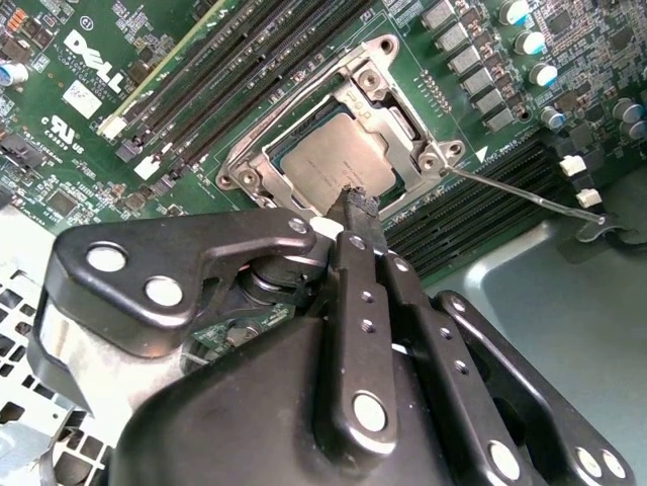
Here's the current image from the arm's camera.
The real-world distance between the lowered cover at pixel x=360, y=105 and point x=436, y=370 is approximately 12 cm.
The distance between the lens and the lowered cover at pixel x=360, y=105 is 17 cm.
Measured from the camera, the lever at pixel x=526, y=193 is 19 cm away.
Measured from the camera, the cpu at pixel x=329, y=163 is 18 cm away.
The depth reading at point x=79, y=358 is 7 cm.
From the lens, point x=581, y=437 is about 9 cm away.
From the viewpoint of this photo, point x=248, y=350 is 7 cm away.
